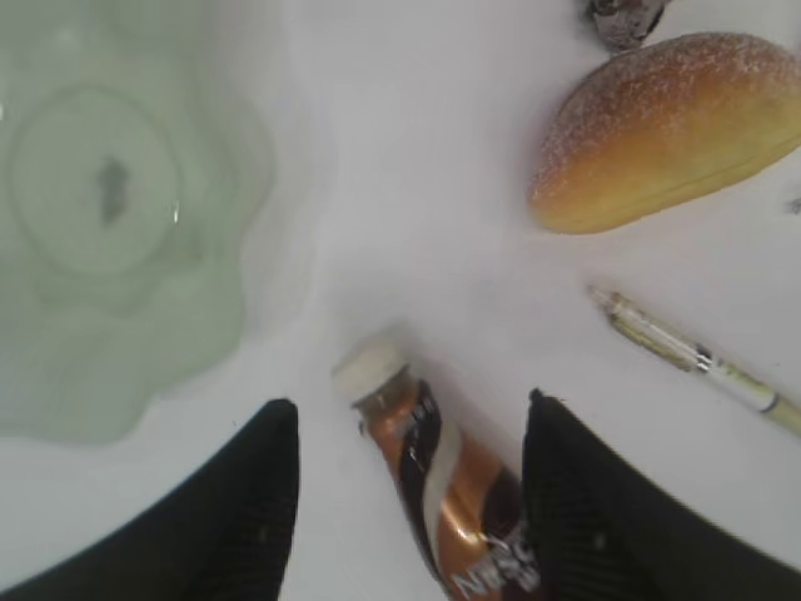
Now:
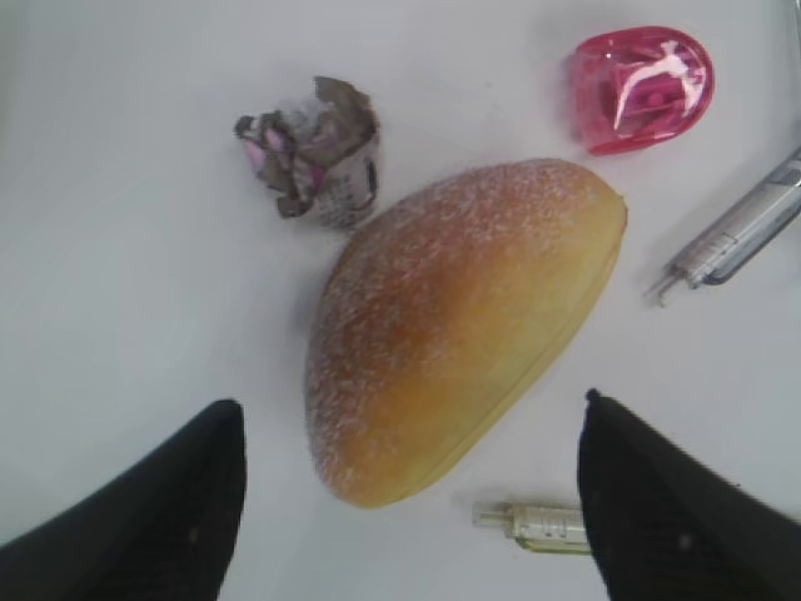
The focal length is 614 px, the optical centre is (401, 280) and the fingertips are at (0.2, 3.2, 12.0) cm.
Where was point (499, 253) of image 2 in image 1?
[746, 83]
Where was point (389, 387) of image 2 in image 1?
[632, 132]
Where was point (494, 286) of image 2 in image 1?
[731, 101]
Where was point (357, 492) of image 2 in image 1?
[556, 201]
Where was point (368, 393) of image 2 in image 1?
[616, 129]
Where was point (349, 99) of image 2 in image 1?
out of view
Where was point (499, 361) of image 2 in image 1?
[703, 155]
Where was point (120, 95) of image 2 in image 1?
out of view
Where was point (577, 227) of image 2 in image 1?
[798, 98]
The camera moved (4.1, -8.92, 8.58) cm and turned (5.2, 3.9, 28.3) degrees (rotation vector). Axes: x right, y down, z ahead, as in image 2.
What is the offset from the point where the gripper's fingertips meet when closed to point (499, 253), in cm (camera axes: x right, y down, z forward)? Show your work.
Same point in image 1: (746, 83)
Lens distortion: small
With the camera's turn undone = (746, 83) rotated by (-5.2, -3.9, -28.3) degrees = (572, 25)
Parallax in y = 25 - 253 = -228 px
Pixels from centre = 25 - 280 = -255 px
Depth = (focal length · move down - pixels from centre · move ahead) / parallax = (614 · (-8.92) - (-255) · 8.58) / (-228) = (-5476.88 - (-2187.9)) / (-228) = -3288.98 / (-228) = 14.4 cm
Right of the camera = (x - centre x) · depth / focal length = (499 - 401) · 14.4 / 614 = 2.3 cm
Down from the camera = (y - centre y) · depth / focal length = (253 - 280) · 14.4 / 614 = -0.6 cm
From the fingertips = (right, down, depth) - fingertips = (2.3, -0.6, 14.4) - (0.2, 3.2, 12.0) = (2.1, -3.8, 2.4) cm
Between the fingers? no
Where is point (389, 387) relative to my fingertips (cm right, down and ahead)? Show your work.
Same point in image 1: (632, 132)
Lens distortion: small
With the camera's turn undone = (632, 132) rotated by (-5.2, -3.9, -28.3) degrees = (502, 112)
Parallax in y = 112 - 387 = -275 px
Pixels from centre = 112 - 280 = -168 px
Depth = (focal length · move down - pixels from centre · move ahead) / parallax = (614 · (-8.92) - (-168) · 8.58) / (-275) = (-5476.88 - (-1441.44)) / (-275) = -4035.44 / (-275) = 14.7 cm
Right of the camera = (x - centre x) · depth / focal length = (389 - 401) · 14.7 / 614 = -0.3 cm
Down from the camera = (y - centre y) · depth / focal length = (387 - 280) · 14.7 / 614 = 2.6 cm
From the fingertips = (right, down, depth) - fingertips = (-0.3, 2.6, 14.7) - (0.2, 3.2, 12.0) = (-0.5, -0.6, 2.7) cm
Between the fingers? no
